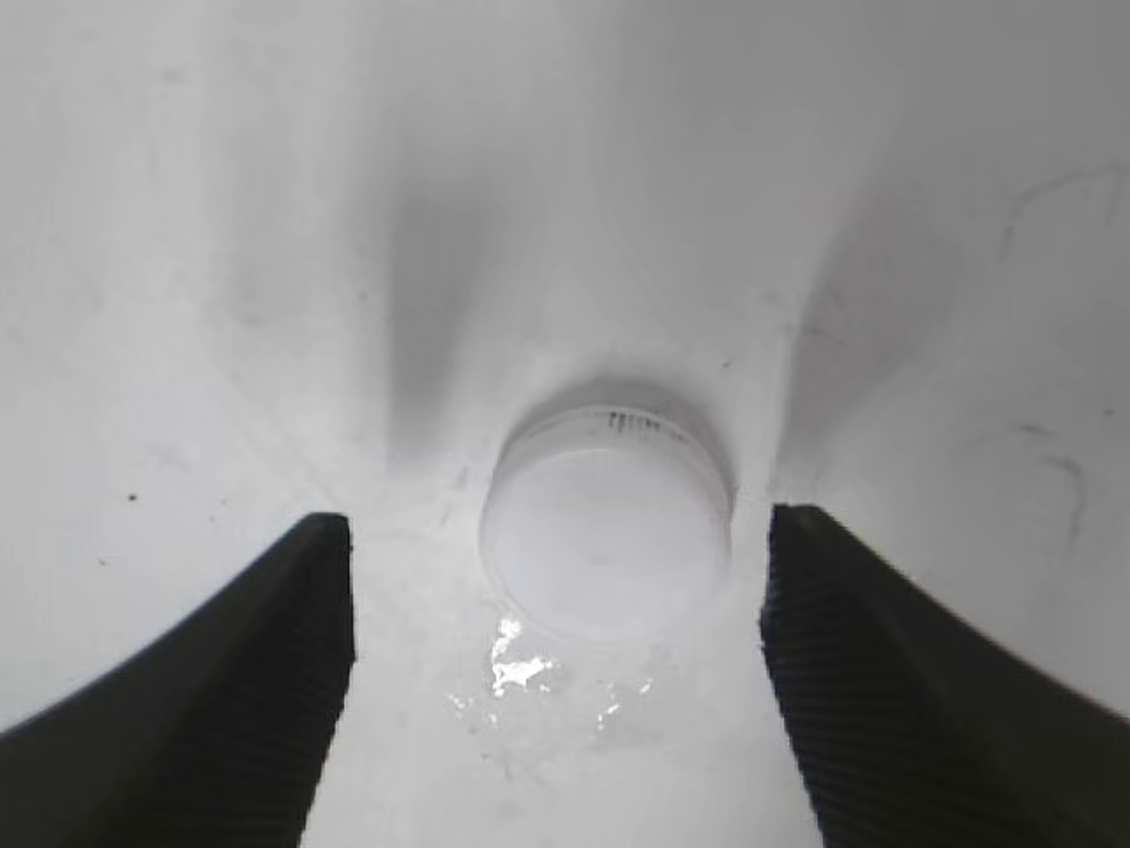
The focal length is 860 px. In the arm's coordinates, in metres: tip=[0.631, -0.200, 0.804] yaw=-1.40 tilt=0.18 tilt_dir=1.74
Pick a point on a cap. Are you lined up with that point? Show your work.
Cap: at (604, 520)
Going straight down, the gripper lands at: (573, 530)
Gap right in the picture ≈ 0.004 m
Gap up in the picture ≈ 0.002 m
Picture right, in the arm's axes = (cos(yaw), sin(yaw)) = (cos(-1.40), sin(-1.40)) = (0.170, -0.985)
Picture up, in the arm's axes = (-sin(yaw), cos(yaw)) = (0.985, 0.170)
Move = gap right × picture right + gap up × picture up = 0.004 × (0.170, -0.985) + 0.002 × (0.985, 0.170) = (0.003, -0.004) m
Goal = tip + move = (0.631, -0.200) + (0.003, -0.004) = (0.634, -0.204) m
Length of the move = √(0.003² + (-0.004)²) = 0.005 m
Lined up (within 0.02 m)? 0.005 < 0.02, so yes
